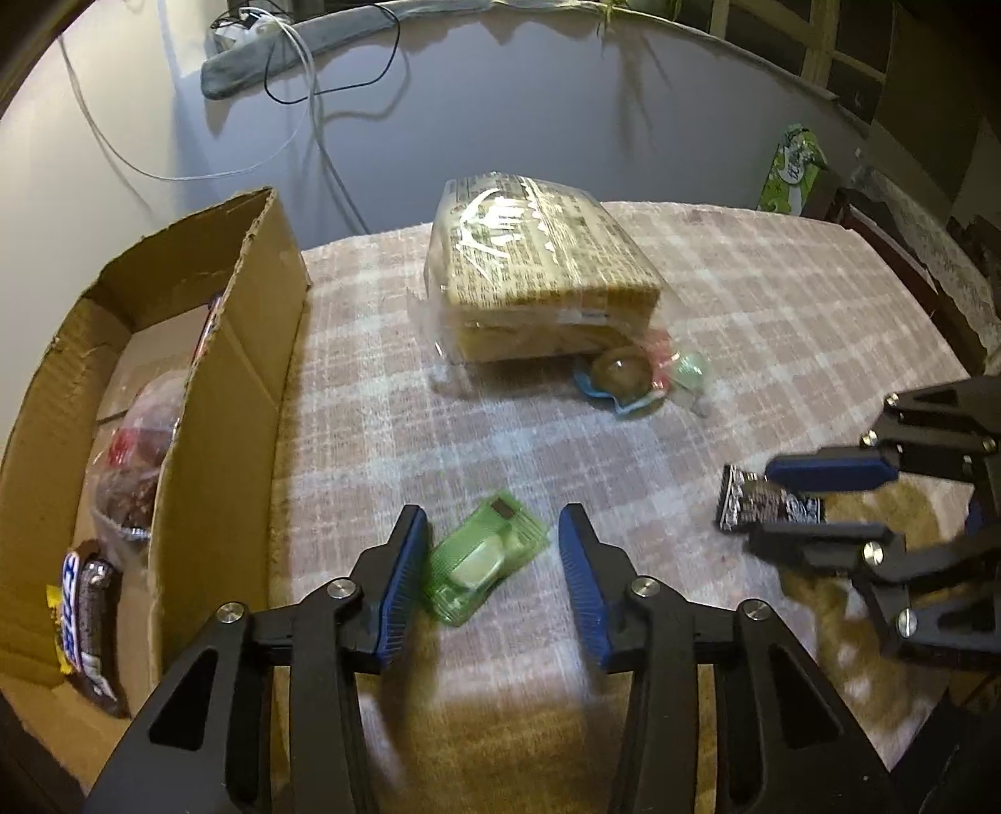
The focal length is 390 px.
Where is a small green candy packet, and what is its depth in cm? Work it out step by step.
Pixel: (498, 538)
Endpoints: (452, 532), (500, 582)
Size in the image = √((500 - 452)² + (582 - 532)²) = 69 px
Actual size ≈ 2.2 cm
Depth = focal length × actual size / size in the image = 390 × 2.2 / 69 = 12.4 cm
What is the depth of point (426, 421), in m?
0.148
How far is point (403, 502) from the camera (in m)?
0.130
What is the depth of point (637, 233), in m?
0.221
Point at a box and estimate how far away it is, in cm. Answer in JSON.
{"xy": [241, 427], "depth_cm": 11.0}
